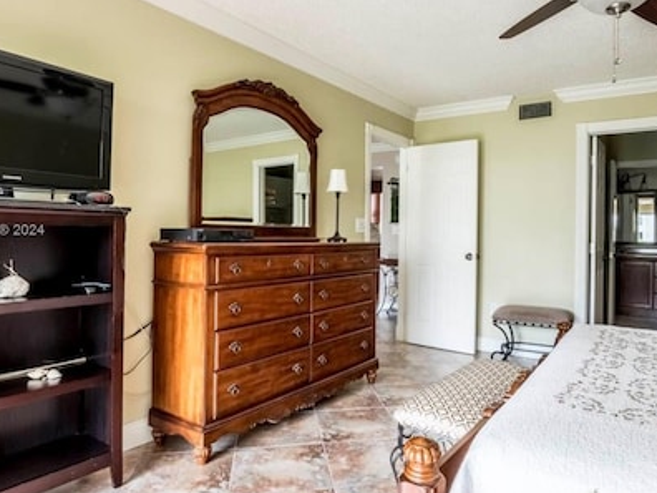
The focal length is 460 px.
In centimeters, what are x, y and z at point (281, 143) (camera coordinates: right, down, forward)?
(-33, -75, 333)

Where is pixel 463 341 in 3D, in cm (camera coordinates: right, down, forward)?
(131, 90, 436)

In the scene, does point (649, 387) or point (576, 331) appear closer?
point (649, 387)

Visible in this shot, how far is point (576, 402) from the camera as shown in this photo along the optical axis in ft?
4.29

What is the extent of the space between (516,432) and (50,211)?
1782 mm

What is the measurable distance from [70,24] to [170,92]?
1.80 ft

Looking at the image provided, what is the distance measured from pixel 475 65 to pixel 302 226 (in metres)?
1.84

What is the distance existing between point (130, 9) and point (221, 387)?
2001mm

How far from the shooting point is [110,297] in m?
2.07

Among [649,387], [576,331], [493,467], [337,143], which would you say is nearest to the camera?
[493,467]

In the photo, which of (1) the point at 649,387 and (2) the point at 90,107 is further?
(2) the point at 90,107

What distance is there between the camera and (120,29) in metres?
2.41

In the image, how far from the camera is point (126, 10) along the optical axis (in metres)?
2.43

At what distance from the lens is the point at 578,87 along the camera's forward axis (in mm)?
3902

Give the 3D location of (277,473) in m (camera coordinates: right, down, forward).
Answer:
(-0.23, 1.08, 2.25)

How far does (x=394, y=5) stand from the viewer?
8.53 ft

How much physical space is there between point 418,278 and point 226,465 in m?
2.84

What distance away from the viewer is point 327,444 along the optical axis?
2.54 m

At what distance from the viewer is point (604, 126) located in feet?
12.7

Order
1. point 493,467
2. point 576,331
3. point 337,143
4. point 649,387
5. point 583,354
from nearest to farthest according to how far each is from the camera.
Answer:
point 493,467 → point 649,387 → point 583,354 → point 576,331 → point 337,143

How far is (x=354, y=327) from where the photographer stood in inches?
126

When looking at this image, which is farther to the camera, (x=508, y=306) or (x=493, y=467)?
(x=508, y=306)

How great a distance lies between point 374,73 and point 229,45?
133 centimetres
